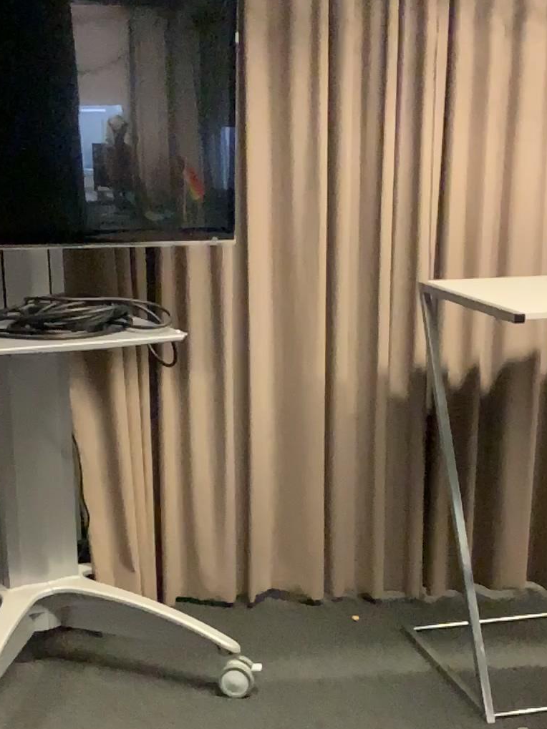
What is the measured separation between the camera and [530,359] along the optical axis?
144 inches

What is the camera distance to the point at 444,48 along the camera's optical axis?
343cm

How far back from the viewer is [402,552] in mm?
3800

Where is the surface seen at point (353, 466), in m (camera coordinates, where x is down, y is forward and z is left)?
(0.33, 3.71, -0.26)

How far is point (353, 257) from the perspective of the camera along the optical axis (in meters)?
3.58

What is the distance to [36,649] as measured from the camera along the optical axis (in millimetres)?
3347

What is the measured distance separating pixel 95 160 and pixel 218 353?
0.81 metres

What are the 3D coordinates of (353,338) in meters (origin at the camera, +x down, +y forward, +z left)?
(-0.08, 3.63, -0.25)

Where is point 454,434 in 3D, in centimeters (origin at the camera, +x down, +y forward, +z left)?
(22, 366, -58)

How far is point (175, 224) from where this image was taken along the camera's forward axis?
311 cm

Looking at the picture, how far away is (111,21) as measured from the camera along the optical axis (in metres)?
2.94

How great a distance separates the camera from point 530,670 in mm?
3235

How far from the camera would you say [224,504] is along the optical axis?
3661 millimetres
